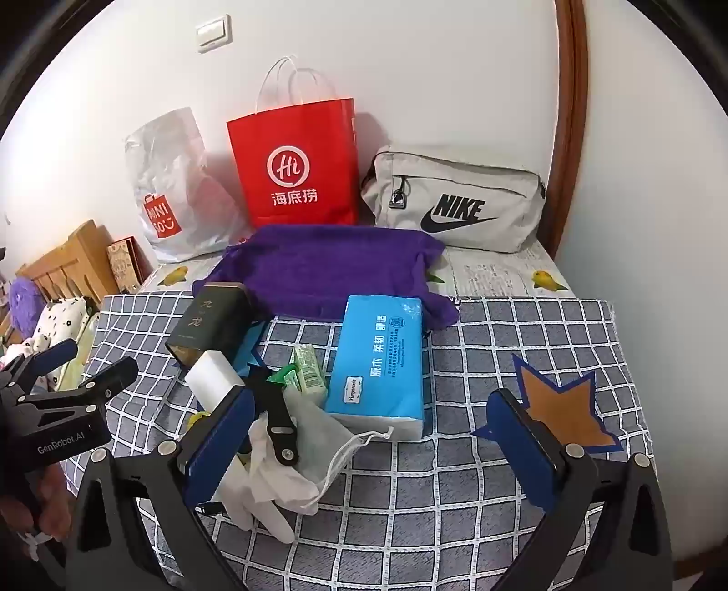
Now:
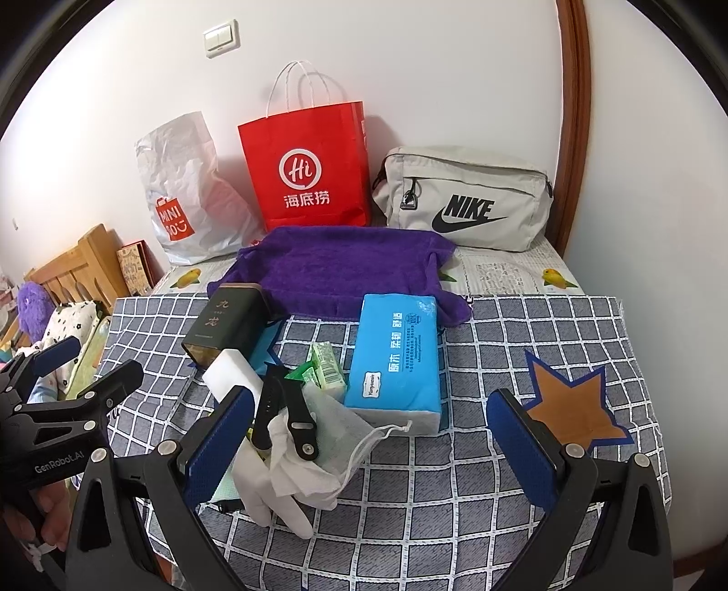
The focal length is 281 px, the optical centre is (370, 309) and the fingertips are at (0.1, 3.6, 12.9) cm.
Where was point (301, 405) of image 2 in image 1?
[281, 409]
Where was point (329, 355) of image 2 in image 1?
[310, 358]
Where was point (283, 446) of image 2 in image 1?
[262, 451]
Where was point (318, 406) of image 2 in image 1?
[299, 411]
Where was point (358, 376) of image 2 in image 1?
[339, 381]
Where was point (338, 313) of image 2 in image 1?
[322, 314]
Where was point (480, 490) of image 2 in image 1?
[463, 498]
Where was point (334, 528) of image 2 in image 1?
[315, 533]
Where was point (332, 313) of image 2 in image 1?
[316, 313]
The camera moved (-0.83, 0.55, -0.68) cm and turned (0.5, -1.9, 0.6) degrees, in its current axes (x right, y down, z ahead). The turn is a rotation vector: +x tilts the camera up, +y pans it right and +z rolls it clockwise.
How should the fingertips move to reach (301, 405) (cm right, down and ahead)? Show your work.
In image 1: (281, 409)
Lens distortion: small
With the camera's turn undone = (281, 409) rotated by (-0.5, 1.9, -0.6) degrees = (292, 412)
Shift in x = 292 - 301 = -9 px, too small to triangulate
Depth by eye ≈ 24.6 cm
Right of the camera ≈ -6.4 cm
Down from the camera ≈ 9.0 cm
Offset = (right, down, depth) - fingertips = (-6.4, 9.0, 24.6) - (0.1, 3.6, 12.9) = (-6.5, 5.4, 11.7) cm
Between the fingers? no
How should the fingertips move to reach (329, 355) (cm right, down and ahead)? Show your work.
In image 1: (310, 358)
Lens distortion: small
With the camera's turn undone = (310, 358) rotated by (-0.5, 1.9, -0.6) degrees = (320, 361)
Shift in x = 320 - 329 = -9 px, too small to triangulate
Depth by eye ≈ 28.3 cm
Right of the camera = (x - centre x) * depth / focal length = (329 - 370) * 28.3 / 281 = -4.1 cm
Down from the camera = (y - centre y) * depth / focal length = (355 - 309) * 28.3 / 281 = 4.6 cm
Offset = (right, down, depth) - fingertips = (-4.1, 4.6, 28.3) - (0.1, 3.6, 12.9) = (-4.2, 1.0, 15.4) cm
Between the fingers? no
